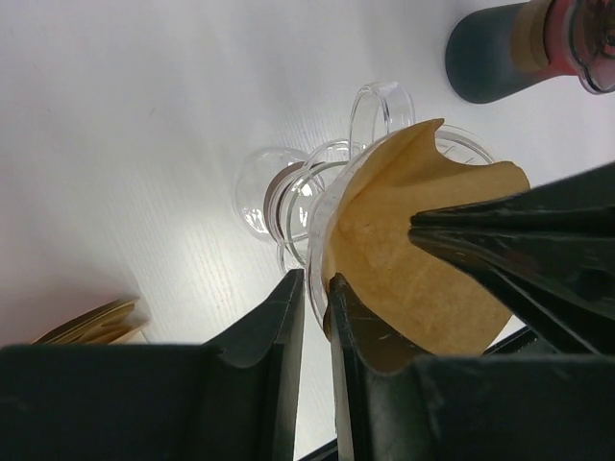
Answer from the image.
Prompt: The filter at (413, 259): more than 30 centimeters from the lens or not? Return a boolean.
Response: False

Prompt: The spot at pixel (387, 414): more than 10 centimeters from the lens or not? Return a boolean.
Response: False

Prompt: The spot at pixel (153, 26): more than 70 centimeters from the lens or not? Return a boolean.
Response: False

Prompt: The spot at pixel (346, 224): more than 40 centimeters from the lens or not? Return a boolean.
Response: False

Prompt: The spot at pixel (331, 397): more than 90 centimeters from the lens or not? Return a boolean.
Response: False

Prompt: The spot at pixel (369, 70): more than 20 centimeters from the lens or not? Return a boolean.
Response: True

